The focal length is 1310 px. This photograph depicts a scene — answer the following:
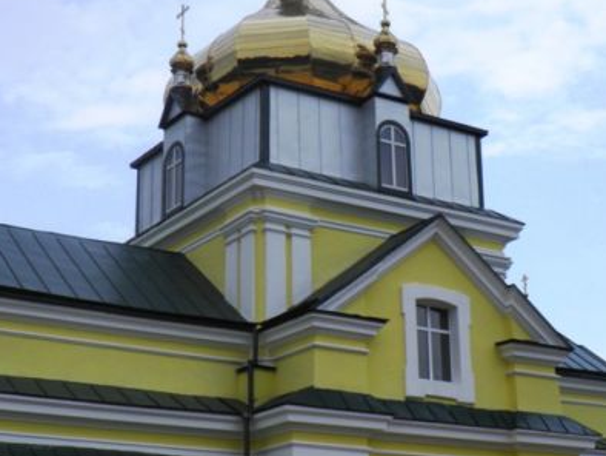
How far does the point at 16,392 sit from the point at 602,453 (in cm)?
1403

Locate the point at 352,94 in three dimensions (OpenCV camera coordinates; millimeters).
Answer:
(1058, -2814, 27676)

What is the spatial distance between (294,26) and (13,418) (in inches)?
442

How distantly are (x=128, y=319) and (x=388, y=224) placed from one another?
6.25m

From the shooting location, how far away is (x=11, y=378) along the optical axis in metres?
21.2

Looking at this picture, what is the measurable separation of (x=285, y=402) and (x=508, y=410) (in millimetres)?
5103

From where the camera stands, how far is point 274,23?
28084 mm

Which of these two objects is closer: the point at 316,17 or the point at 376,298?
the point at 376,298

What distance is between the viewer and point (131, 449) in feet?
71.0

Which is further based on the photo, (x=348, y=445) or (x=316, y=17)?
(x=316, y=17)

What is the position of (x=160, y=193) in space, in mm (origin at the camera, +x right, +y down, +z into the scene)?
(-3134, -762, 28795)

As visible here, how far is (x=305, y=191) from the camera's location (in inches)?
988

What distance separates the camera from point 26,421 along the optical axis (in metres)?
20.8

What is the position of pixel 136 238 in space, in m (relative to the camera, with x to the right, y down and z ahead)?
(-3.63, 0.22, 28.44)

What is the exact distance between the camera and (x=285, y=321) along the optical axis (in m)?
23.1

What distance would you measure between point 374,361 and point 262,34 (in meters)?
8.28

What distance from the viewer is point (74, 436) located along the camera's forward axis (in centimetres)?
2116

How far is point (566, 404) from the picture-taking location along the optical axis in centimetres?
2958

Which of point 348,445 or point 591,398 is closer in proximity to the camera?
point 348,445

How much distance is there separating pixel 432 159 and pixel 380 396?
6.83m

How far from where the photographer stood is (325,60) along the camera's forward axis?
27800 millimetres
